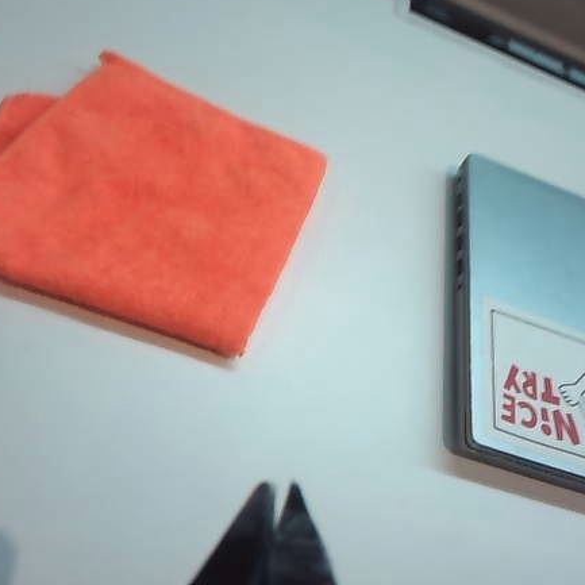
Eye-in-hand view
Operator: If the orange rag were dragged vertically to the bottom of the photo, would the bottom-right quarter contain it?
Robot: no
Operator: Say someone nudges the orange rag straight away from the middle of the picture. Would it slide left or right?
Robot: left
